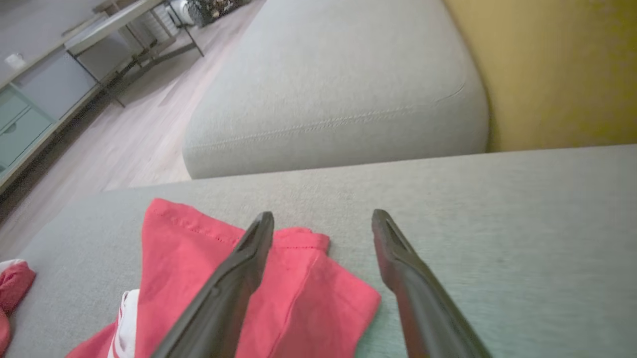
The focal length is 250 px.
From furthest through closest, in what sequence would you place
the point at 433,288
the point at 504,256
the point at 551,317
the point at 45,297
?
the point at 45,297 → the point at 504,256 → the point at 551,317 → the point at 433,288

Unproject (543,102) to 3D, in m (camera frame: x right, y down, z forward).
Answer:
(0.264, -0.114, 0.277)

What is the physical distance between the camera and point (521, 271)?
0.149m

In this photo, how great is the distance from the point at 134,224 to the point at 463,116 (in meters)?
0.470

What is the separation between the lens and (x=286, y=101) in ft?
1.335

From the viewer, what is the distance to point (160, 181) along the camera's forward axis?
1045mm

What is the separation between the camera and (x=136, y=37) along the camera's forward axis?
7.199 feet

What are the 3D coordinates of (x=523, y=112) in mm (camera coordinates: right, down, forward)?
(265, -112, 308)

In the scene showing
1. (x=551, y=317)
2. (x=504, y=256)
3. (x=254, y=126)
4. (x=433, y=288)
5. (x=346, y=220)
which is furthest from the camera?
(x=254, y=126)

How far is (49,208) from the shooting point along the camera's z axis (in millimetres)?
1279

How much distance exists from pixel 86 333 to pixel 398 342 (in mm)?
284

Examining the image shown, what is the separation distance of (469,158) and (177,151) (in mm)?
1237

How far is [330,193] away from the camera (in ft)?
0.800

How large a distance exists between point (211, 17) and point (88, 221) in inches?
117.58

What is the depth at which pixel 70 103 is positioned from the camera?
5.683 feet

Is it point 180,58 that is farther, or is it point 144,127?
point 180,58

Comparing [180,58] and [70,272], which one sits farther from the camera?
[180,58]

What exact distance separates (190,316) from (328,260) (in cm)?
12.0

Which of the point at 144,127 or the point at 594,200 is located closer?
the point at 594,200

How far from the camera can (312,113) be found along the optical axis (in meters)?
0.384

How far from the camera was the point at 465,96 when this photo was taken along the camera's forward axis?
34.2cm

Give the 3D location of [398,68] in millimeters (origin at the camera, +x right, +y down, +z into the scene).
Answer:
(120, -196, 365)

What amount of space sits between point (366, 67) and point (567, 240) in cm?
33.9
